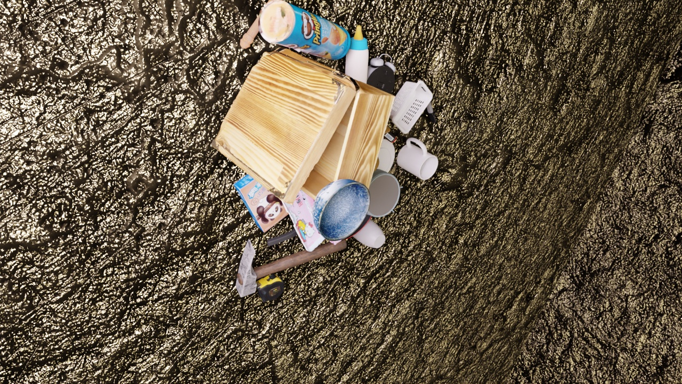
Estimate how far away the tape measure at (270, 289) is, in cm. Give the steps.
Edge pixels: (258, 293), (283, 282)
Real size: about 7.2 cm
Size in the image = sqrt((283 - 258)^2 + (293 - 282)^2) = 27 px
Focal length: about 490 px
Depth = focal length * real size / size in the image = 490 * 7.2 / 27 = 130.7 cm
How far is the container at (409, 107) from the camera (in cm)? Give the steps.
Edge pixels: (424, 83), (394, 124)
Real size: about 13.5 cm
Size in the image = sqrt((424 - 394)^2 + (124 - 83)^2) = 51 px
Depth = focal length * real size / size in the image = 490 * 13.5 / 51 = 129.7 cm
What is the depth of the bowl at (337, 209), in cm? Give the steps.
Edge pixels: (341, 179), (341, 240)
Real size: about 10.6 cm
Size in the image = 240 - 179 = 61 px
Depth = focal length * real size / size in the image = 490 * 10.6 / 61 = 85.1 cm
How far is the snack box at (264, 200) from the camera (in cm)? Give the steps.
Edge pixels: (243, 177), (276, 223)
Real size: about 13.3 cm
Size in the image = sqrt((276 - 243)^2 + (223 - 177)^2) = 57 px
Depth = focal length * real size / size in the image = 490 * 13.3 / 57 = 114.3 cm
